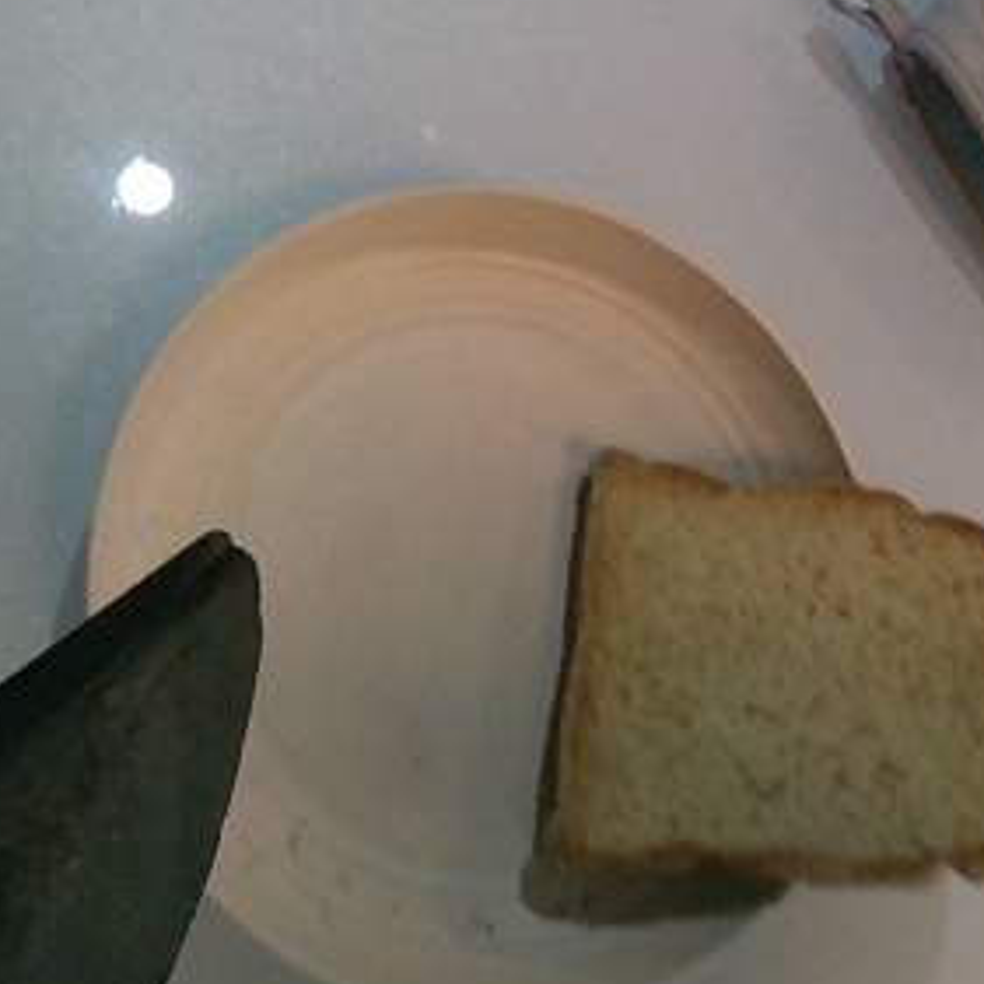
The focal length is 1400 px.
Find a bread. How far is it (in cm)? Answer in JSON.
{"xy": [796, 674], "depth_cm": 36.7}
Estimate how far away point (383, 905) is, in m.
0.322
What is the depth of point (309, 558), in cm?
35.9
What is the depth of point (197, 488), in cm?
34.7
